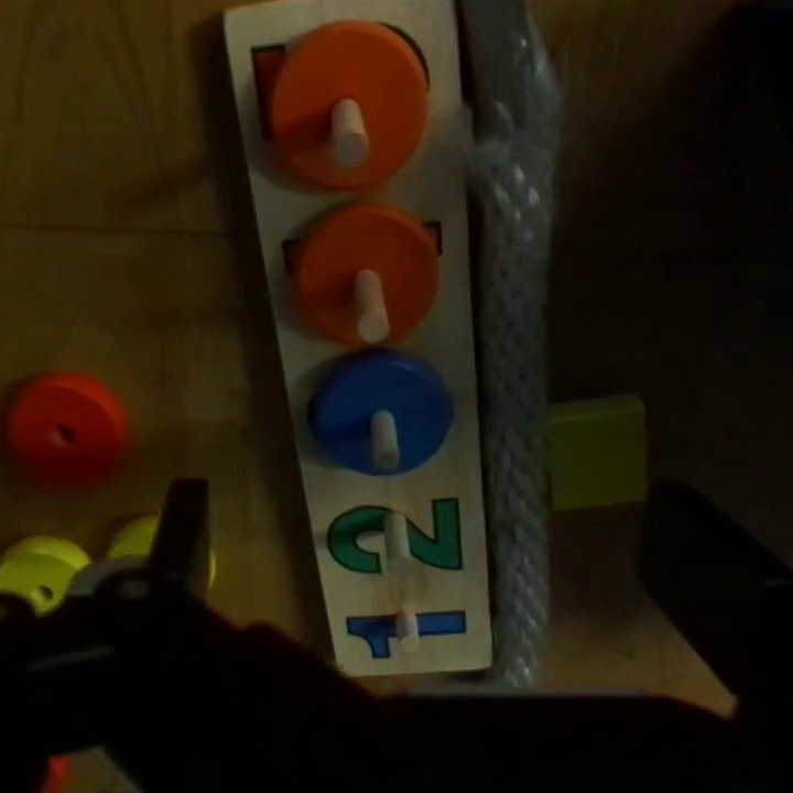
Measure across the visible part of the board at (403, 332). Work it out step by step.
Real size: about 5.4 cm
Endpoints: (277, 344), (477, 326)
Size in the image = sqrt((477 - 277)^2 + (344 - 326)^2) = 201 px
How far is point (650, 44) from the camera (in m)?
0.194
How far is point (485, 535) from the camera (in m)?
0.253
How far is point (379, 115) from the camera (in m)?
0.184
